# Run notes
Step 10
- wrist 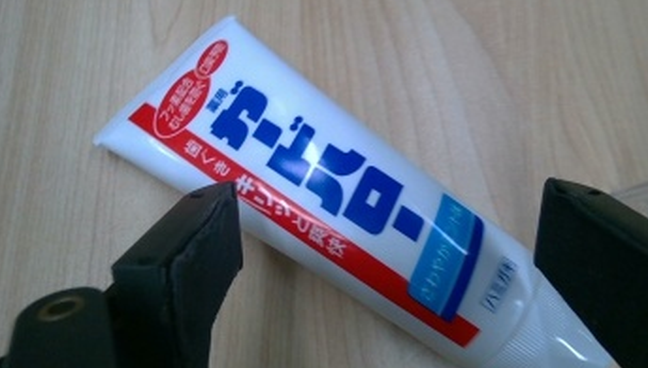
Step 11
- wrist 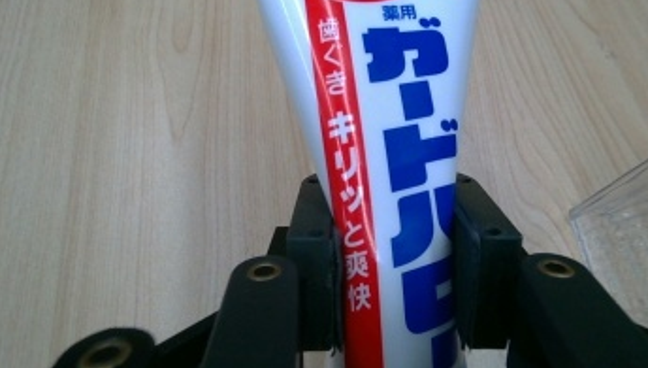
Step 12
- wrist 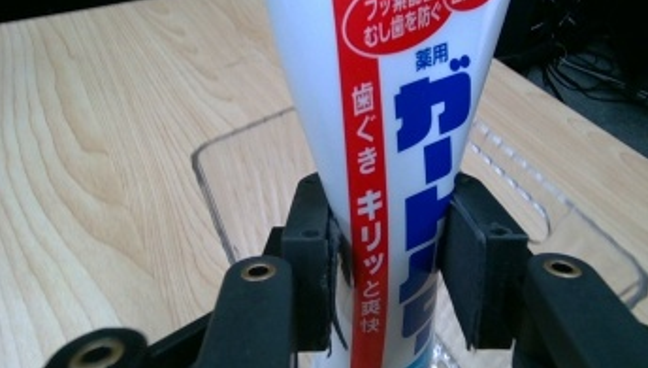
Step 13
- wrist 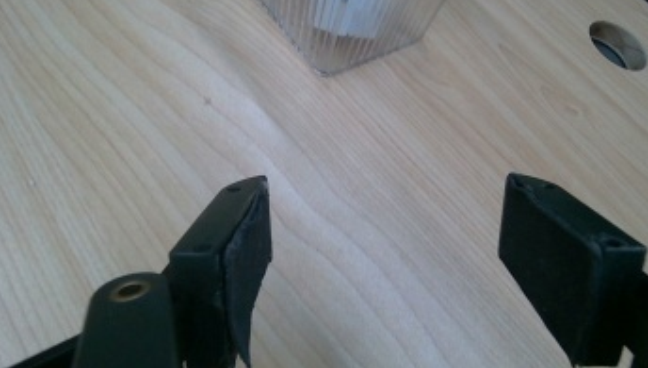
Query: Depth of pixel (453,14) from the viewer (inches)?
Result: Depth: 10.2 inches.
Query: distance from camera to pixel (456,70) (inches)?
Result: The camera is 9.3 inches from pixel (456,70).
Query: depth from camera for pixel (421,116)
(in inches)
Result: It's roughly 8.5 inches from the lens.
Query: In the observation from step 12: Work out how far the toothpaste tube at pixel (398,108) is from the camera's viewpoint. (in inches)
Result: The toothpaste tube at pixel (398,108) sits about 2.7 inches away.
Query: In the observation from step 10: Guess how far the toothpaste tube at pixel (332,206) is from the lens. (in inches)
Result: That's 4.4 inches.
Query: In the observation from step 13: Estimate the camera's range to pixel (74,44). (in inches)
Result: 7.6 inches, roughly.
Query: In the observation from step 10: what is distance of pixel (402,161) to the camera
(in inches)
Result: It's 4.8 inches away.
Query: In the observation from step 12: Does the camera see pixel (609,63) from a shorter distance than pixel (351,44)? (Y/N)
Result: N.
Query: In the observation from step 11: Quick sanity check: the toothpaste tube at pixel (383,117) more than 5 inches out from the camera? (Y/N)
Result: N.
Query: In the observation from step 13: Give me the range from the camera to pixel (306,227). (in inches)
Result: Estimated at 6.9 inches.
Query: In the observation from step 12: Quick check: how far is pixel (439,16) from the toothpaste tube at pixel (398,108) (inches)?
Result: Just about 0.6 inches.
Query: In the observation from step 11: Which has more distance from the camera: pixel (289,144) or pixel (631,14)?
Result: Probably pixel (631,14).
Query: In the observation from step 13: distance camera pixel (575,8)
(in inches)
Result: Maybe 11.6 inches.
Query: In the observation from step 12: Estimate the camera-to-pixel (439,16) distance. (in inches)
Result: Somewhere near 2.4 inches.
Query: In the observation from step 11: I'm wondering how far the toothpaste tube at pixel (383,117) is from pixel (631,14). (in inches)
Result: approx 9.7 inches
